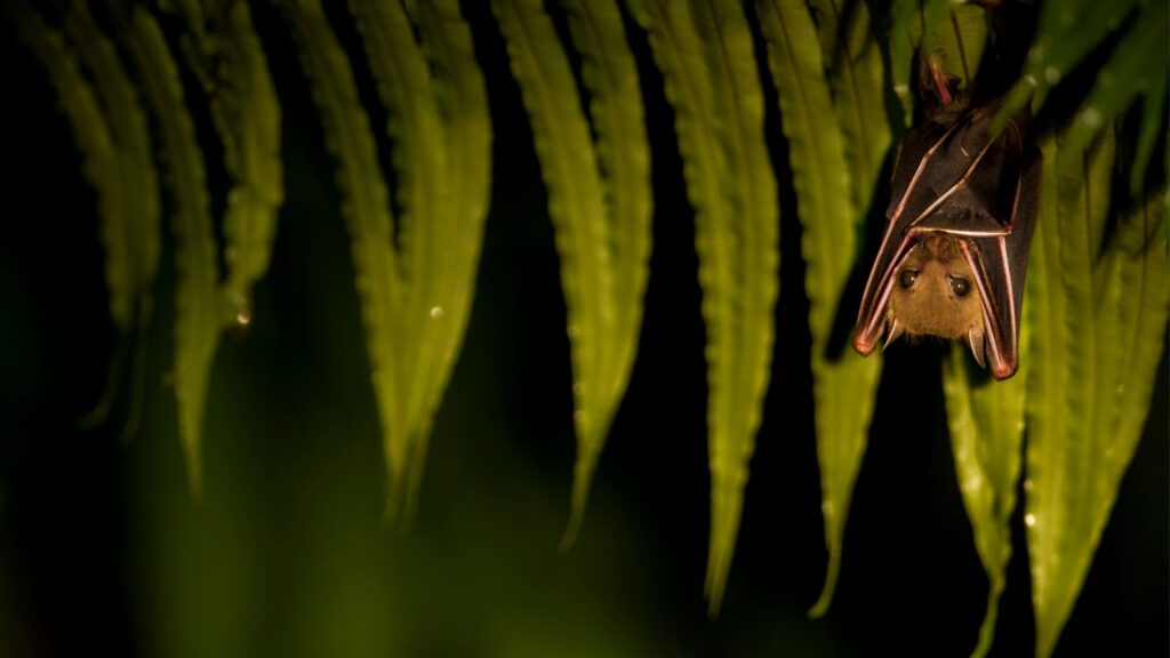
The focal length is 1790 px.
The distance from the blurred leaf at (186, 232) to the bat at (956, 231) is 28.7 cm.
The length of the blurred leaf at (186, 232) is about 18.5 cm.
